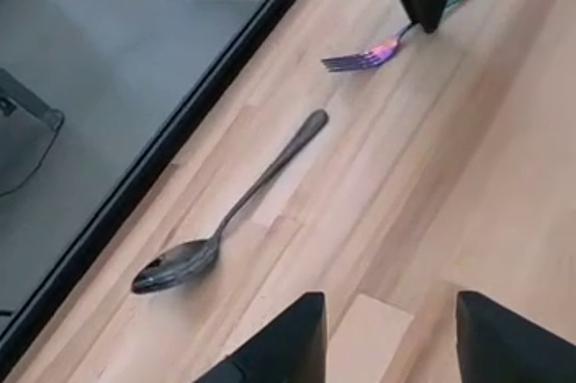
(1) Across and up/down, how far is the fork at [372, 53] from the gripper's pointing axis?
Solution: Right: 1.1 cm, then up: 4.1 cm.
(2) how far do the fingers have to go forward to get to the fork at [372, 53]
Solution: 39.6 cm.
